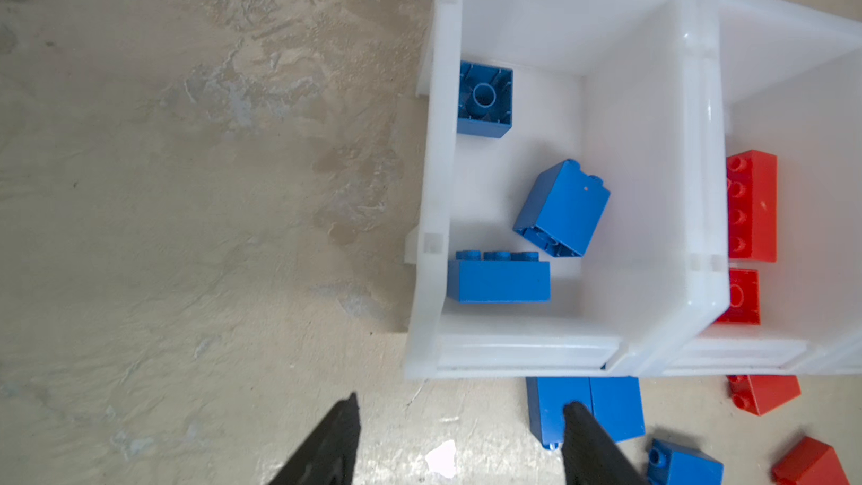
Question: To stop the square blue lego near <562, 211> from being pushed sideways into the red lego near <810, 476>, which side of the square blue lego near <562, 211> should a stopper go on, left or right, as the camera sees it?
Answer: right

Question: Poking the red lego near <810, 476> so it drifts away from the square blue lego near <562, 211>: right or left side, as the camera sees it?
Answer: left

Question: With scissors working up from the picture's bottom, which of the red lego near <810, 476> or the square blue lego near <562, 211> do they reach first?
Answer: the red lego

